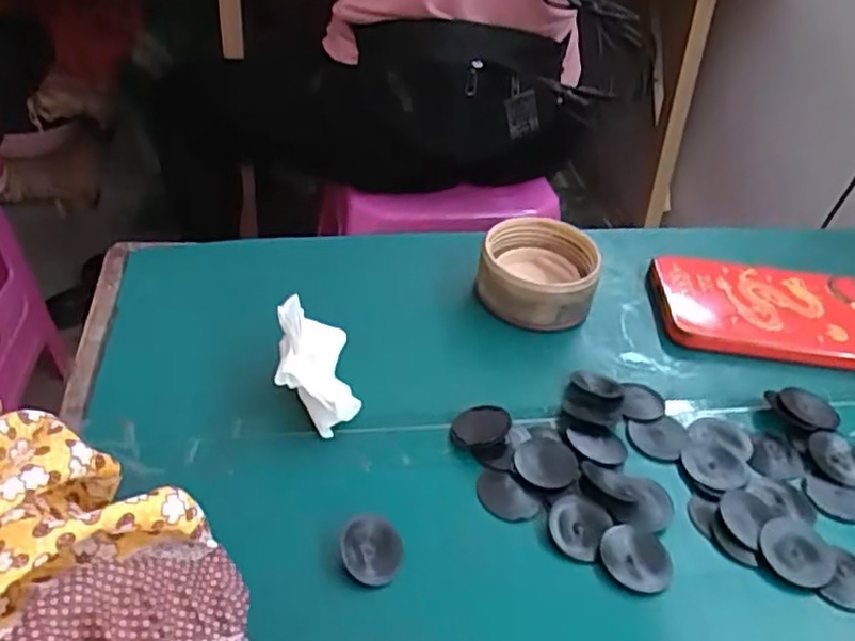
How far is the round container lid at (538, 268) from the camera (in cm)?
43.3
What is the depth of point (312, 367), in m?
0.338
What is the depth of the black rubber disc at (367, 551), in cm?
29.3
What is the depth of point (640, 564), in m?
0.298
